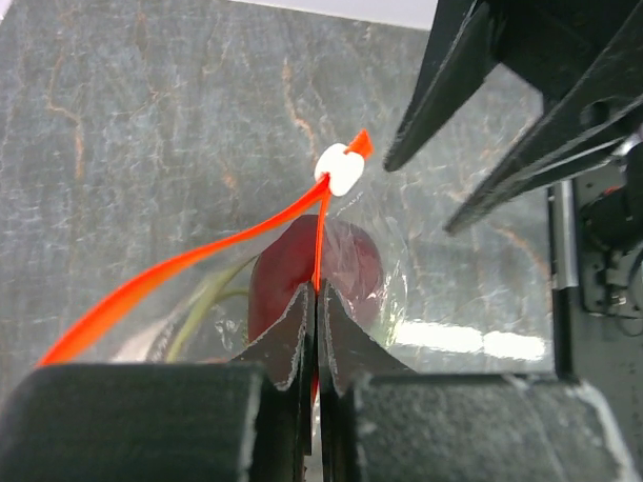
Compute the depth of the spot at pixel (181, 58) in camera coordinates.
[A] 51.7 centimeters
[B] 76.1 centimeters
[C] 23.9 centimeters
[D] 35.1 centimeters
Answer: [A] 51.7 centimeters
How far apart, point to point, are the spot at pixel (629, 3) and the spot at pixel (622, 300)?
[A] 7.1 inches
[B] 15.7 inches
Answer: [B] 15.7 inches
